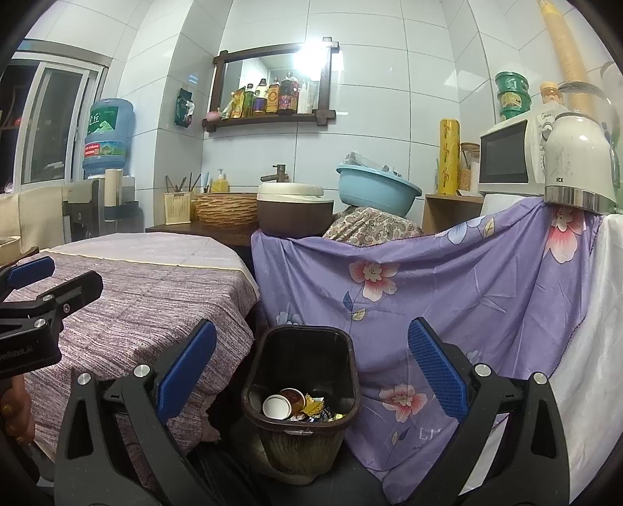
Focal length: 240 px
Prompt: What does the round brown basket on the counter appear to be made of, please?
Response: It appears to be made of woven wicker or a similar material.

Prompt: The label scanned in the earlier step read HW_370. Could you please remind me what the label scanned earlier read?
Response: The label scanned earlier read HW_370.

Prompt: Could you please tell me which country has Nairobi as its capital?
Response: Kenya

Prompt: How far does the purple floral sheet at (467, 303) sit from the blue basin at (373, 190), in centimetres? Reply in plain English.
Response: About 51.7 cm.

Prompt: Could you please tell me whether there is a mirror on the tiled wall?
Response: Yes, a mirror in a dark frame is mounted on the tiled wall.

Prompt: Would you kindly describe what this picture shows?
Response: It shows a white-tiled room with cloth-draped surfaces, assorted household items along the back, and black gripper arms with blue pads reaching toward an open bin holding some rubbish.

